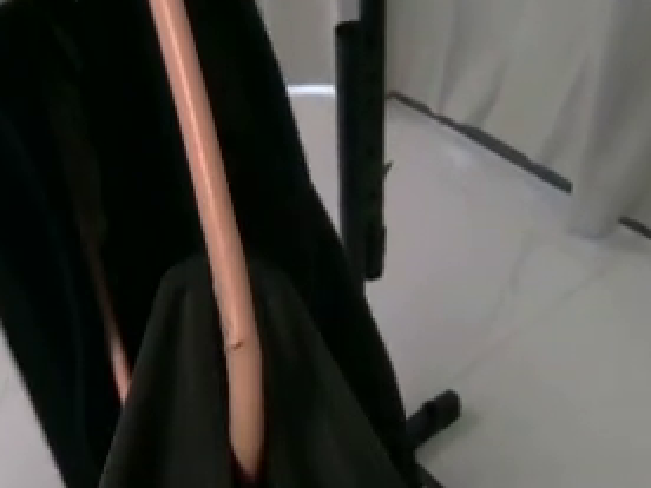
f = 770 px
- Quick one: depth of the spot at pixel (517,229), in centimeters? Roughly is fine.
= 151
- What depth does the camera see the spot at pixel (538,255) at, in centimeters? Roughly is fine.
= 146
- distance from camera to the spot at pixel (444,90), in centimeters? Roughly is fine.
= 169
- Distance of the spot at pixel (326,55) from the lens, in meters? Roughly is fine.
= 1.76
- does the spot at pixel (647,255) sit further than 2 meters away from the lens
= No.
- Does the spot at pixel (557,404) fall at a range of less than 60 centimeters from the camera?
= No.
